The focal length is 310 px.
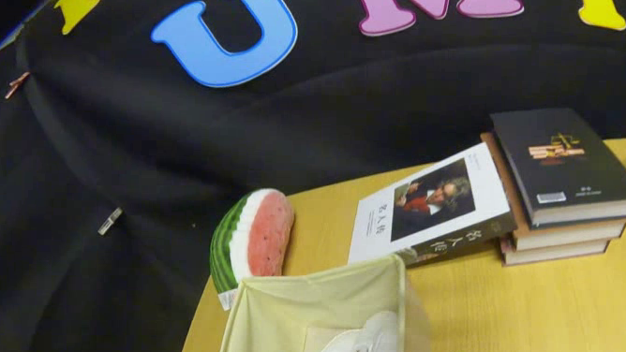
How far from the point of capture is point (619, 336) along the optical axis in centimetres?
17.9

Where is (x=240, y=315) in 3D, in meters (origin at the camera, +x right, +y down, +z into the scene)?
(-0.091, 0.176, 0.315)

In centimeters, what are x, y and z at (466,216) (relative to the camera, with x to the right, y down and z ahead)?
(19.5, 5.4, 35.6)

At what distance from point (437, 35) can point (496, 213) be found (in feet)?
1.58

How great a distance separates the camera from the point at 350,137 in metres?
0.75

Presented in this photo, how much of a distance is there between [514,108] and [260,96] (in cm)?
60.2

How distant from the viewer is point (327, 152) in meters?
0.79

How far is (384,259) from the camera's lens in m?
0.27

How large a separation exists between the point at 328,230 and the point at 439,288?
0.951 feet

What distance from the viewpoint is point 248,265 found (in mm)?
499

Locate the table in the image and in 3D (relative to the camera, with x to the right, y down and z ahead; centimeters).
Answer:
[610,342], at (35.6, 20.5, 18.2)

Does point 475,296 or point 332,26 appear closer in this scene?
point 475,296

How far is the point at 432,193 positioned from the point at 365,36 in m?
0.42

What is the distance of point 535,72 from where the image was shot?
1.803 feet

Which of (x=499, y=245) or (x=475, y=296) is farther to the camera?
(x=499, y=245)

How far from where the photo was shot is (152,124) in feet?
2.55

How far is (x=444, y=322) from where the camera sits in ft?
1.12

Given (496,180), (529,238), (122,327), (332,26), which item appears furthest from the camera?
(122,327)
